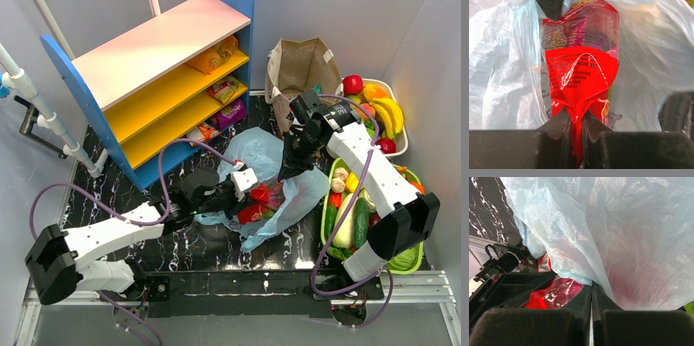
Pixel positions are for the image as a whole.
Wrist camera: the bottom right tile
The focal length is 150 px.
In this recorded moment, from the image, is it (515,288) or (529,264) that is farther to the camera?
(529,264)

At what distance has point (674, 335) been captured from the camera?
29 millimetres

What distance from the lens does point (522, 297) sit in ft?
0.680

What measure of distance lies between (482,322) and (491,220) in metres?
0.572

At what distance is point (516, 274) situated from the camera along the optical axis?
0.789ft

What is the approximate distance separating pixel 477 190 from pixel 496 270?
236 millimetres

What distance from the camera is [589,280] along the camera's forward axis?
0.131 m

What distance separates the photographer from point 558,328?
33 millimetres

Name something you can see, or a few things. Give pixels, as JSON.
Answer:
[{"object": "film", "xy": [655, 240]}, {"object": "red packet", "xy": [550, 295]}]

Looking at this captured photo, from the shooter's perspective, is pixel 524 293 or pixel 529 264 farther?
pixel 529 264

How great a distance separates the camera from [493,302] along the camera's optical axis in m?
0.209

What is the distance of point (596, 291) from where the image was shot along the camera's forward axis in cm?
11.1

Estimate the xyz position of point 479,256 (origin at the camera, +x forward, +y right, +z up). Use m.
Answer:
(0.751, -0.477, 0.024)

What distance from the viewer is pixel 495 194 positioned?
1.413 ft

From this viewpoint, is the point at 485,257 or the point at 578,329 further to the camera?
the point at 485,257

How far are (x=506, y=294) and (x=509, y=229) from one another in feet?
1.128

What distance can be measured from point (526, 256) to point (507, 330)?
1.860 ft

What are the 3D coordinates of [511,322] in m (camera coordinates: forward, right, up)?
(0.033, -0.015, -0.013)
